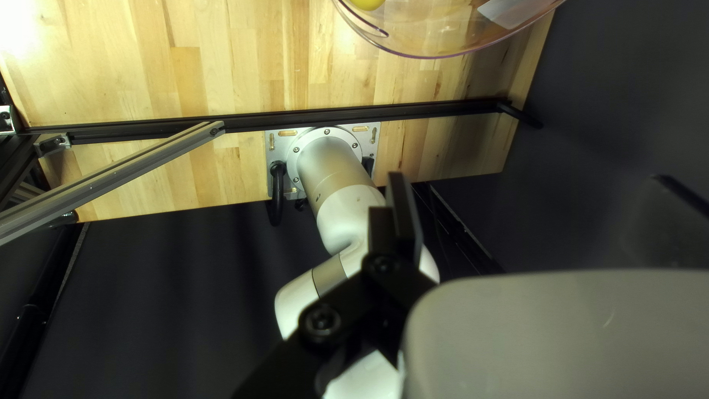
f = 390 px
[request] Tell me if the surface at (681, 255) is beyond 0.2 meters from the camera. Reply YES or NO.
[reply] NO
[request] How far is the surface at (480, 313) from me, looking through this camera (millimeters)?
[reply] 71 millimeters
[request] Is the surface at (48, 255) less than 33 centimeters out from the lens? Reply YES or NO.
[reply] NO
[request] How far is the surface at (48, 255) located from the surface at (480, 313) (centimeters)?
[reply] 93.9 centimeters
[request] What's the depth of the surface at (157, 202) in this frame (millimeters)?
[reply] 602 millimeters
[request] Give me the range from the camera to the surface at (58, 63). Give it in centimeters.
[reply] 46.3 centimeters
